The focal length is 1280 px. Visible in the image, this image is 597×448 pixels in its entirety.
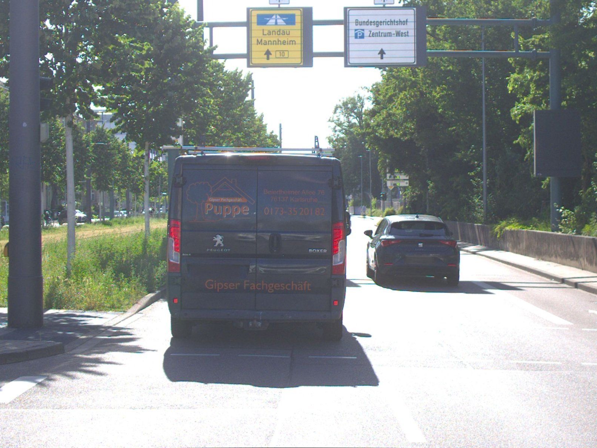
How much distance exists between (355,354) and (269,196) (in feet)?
6.33

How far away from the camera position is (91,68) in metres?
20.6

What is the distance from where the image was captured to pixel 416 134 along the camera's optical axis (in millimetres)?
74444

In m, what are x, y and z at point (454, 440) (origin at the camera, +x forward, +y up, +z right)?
(8.69, -1.46, 1.06)

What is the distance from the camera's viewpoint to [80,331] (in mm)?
15679

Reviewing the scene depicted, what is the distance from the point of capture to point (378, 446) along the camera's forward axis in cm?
841

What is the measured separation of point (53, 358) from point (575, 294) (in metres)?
14.0

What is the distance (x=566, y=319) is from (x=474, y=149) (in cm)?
4743

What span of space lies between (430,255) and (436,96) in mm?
38761

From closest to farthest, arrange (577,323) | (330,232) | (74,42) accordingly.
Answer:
(330,232) < (577,323) < (74,42)

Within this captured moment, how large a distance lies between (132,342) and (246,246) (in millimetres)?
1904

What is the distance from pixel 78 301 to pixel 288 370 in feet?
25.7

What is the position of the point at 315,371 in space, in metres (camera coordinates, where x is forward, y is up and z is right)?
(12.26, -1.40, 0.16)

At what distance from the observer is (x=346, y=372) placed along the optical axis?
483 inches

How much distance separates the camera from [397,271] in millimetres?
25738

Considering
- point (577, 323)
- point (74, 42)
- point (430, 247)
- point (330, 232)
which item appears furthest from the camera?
point (430, 247)

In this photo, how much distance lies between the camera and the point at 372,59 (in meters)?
36.5

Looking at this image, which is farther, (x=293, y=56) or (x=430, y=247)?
(x=293, y=56)

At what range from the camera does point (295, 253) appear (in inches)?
547

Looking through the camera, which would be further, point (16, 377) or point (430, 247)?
point (430, 247)

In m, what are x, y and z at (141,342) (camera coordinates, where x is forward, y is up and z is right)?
(14.64, -1.35, -1.80)

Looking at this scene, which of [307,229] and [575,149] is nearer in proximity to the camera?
[307,229]

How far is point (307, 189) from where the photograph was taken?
1383 cm
